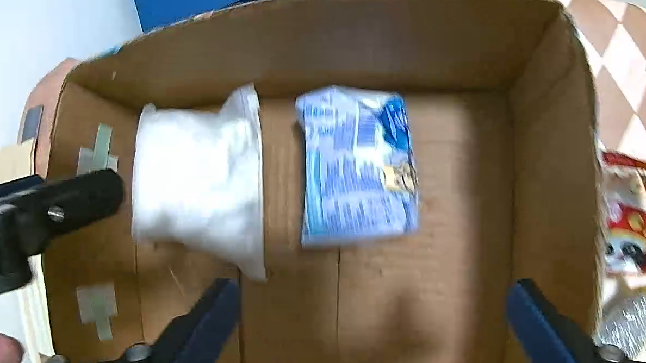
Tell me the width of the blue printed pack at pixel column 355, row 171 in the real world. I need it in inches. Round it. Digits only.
3

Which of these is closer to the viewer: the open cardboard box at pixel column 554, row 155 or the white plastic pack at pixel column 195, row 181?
open cardboard box

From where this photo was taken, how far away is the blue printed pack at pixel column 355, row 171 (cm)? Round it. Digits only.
20

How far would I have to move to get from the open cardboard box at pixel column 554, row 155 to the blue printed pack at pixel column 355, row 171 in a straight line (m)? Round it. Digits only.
0.11

